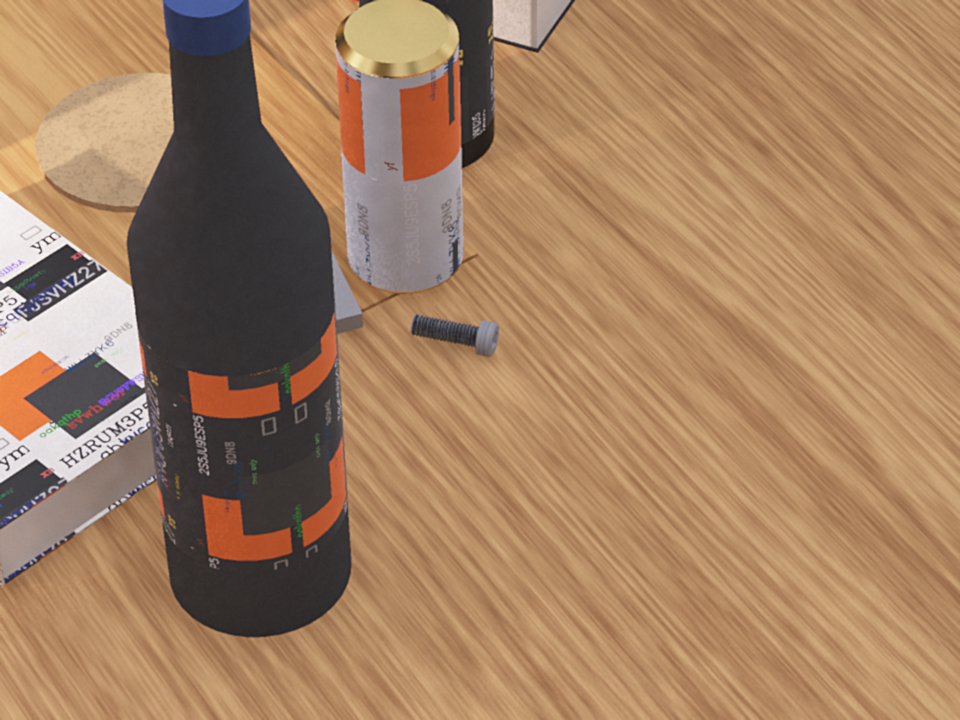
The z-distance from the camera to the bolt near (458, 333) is 1.34 m.
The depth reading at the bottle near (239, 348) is 1.12 m.
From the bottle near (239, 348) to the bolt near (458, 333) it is 0.24 m.
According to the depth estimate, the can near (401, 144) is 1.30 m from the camera.
